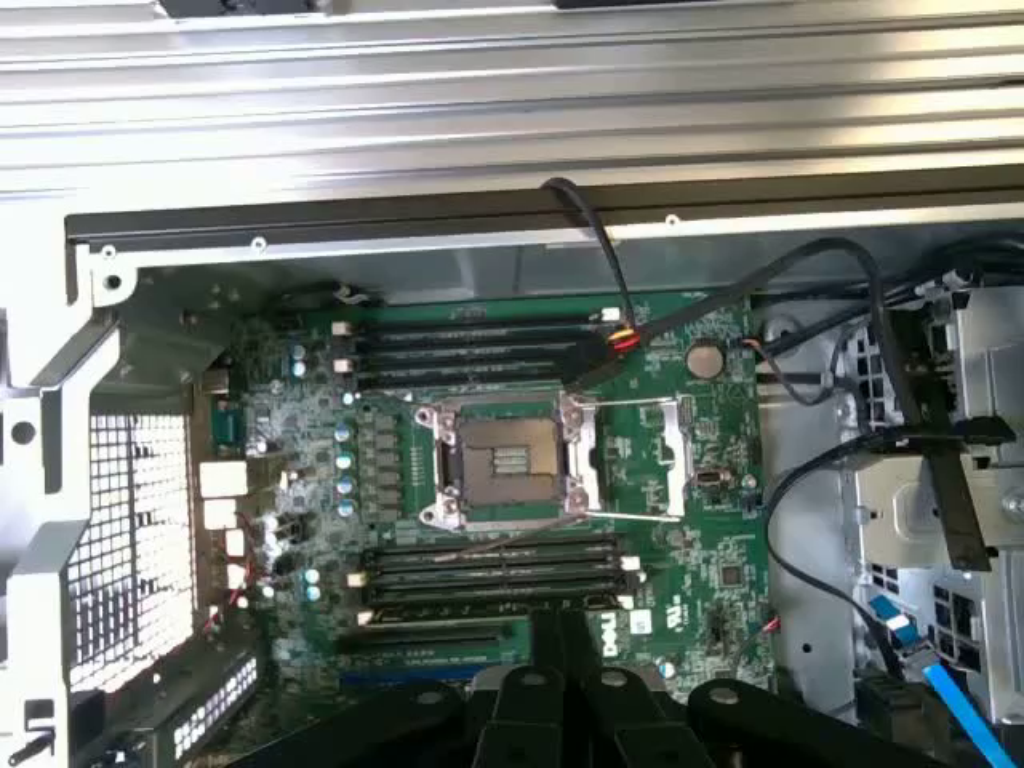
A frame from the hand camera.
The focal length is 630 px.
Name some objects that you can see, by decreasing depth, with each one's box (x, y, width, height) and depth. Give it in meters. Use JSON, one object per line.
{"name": "silver metal computer case", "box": [0, 0, 1024, 768], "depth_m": 0.382}
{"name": "black power cable", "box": [744, 339, 90, 67], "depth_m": 0.375}
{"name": "black memory slot", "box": [358, 349, 200, 24], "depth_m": 0.358}
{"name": "black memory slot", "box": [358, 366, 200, 23], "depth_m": 0.357}
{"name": "black memory slot", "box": [360, 315, 250, 21], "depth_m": 0.357}
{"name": "black memory slot", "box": [355, 331, 237, 27], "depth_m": 0.356}
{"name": "metal CPU socket", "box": [458, 418, 104, 91], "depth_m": 0.356}
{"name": "green motherboard", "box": [213, 294, 557, 407], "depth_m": 0.353}
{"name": "black memory slot", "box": [371, 562, 248, 30], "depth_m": 0.351}
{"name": "black memory slot", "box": [363, 533, 255, 32], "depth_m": 0.351}
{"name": "black memory slot", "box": [366, 578, 256, 30], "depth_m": 0.350}
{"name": "black memory slot", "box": [366, 546, 250, 28], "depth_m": 0.350}
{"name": "black memory slot", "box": [370, 590, 249, 40], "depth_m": 0.333}
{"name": "black power cable", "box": [765, 232, 259, 123], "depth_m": 0.276}
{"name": "blue cable", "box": [923, 664, 93, 104], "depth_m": 0.252}
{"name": "black power cable", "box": [542, 178, 95, 150], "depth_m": 0.206}

